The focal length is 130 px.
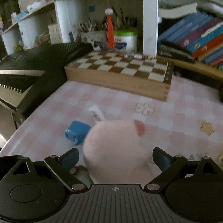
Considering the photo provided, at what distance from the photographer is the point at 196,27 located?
0.915 ft

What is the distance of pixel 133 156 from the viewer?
9.5 centimetres

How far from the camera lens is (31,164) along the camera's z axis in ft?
0.228

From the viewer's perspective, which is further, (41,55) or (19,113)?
(41,55)

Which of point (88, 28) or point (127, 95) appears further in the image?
point (88, 28)

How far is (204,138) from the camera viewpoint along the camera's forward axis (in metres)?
0.189

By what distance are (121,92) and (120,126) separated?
20.5 cm

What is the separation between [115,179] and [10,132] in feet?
5.241

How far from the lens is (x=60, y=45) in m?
0.481

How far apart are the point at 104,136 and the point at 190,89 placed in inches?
12.06

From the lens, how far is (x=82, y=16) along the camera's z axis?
0.557 meters

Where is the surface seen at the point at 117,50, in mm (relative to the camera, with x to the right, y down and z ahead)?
(19, -224, 430)

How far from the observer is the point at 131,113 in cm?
24.8

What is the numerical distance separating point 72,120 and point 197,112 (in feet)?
0.881

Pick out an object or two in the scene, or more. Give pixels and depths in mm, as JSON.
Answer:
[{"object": "pink plush toy", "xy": [115, 149], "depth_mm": 95}, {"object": "black keyboard", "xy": [21, 68], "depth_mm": 437}, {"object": "pink-and-white checked cloth", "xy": [175, 110], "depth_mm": 247}, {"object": "wooden chessboard box", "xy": [121, 72], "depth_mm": 280}, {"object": "crumpled blue wrapper", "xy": [77, 131], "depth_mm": 198}]

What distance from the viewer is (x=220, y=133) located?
19.0 centimetres

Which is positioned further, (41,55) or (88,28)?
(88,28)

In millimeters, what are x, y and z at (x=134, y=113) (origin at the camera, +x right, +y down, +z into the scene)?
(44, 4, 248)
